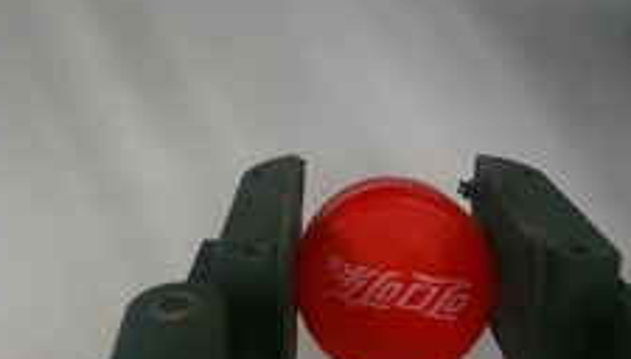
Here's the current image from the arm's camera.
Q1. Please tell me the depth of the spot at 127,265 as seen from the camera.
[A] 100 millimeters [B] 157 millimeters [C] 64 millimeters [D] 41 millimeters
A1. B

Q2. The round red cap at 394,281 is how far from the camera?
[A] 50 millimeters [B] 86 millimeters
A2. B

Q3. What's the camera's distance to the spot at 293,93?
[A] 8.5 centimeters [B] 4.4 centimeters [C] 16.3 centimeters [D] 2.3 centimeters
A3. C

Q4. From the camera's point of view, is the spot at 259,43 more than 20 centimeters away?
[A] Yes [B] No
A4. B

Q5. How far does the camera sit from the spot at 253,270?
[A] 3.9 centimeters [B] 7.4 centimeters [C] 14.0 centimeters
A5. B

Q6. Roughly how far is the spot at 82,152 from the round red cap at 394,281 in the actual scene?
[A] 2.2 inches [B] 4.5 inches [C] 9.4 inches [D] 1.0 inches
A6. B

